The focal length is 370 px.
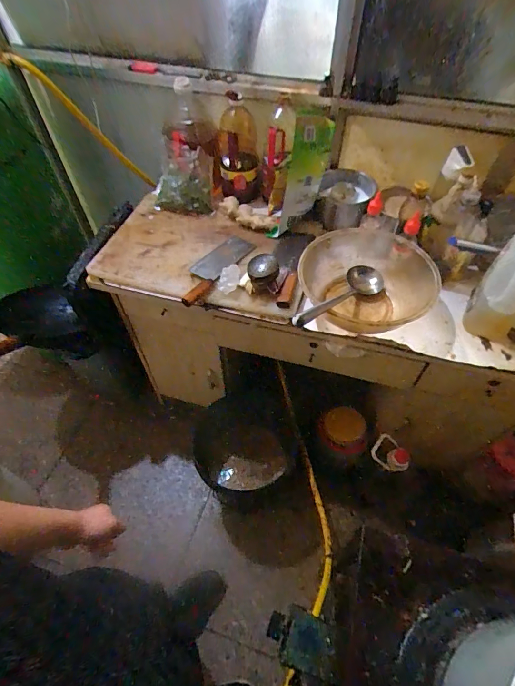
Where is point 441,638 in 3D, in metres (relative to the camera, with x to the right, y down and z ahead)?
(0.290, 0.465, 0.581)

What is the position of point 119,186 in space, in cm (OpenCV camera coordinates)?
(-48.7, -55.4, 130.5)

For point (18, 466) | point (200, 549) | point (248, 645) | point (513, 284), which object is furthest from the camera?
point (18, 466)

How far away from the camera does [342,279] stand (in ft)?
3.06

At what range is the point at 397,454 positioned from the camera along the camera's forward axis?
1111 millimetres

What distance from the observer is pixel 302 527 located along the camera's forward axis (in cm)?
131.2

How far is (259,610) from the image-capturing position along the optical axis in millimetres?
1174

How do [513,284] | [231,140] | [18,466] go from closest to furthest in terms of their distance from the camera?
1. [513,284]
2. [231,140]
3. [18,466]

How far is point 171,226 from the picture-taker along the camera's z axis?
1058 mm

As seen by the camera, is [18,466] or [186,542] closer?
[186,542]

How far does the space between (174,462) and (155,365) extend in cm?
42.5

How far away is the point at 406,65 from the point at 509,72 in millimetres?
256

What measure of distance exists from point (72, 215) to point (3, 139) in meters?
0.29

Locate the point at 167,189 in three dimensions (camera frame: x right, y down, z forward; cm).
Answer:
(-26.1, -44.6, 106.8)

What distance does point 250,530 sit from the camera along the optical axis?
1.32 m

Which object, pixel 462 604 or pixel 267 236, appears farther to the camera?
pixel 267 236

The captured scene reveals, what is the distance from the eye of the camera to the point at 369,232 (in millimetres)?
884

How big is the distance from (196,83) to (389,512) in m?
1.45

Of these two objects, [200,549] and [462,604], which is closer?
[462,604]

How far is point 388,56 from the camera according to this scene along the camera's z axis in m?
0.86

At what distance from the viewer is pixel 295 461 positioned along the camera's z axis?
1374mm

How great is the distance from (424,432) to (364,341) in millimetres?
544

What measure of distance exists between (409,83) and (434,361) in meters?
0.67
